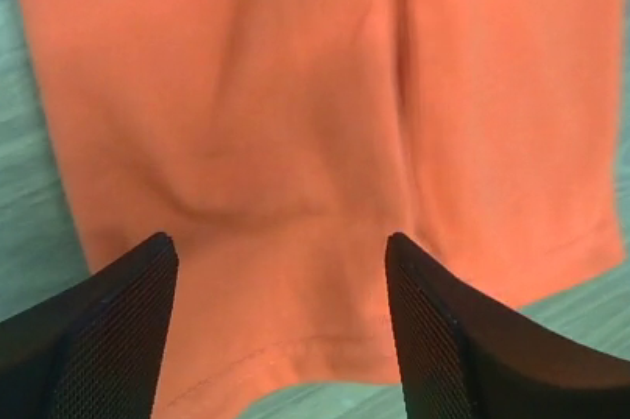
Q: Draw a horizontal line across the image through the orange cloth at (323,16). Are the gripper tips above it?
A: no
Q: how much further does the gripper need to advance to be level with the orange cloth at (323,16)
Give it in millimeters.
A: 63 mm
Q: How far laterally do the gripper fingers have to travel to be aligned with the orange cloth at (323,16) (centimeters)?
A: right 1.2 cm
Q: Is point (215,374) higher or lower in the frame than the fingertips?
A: lower
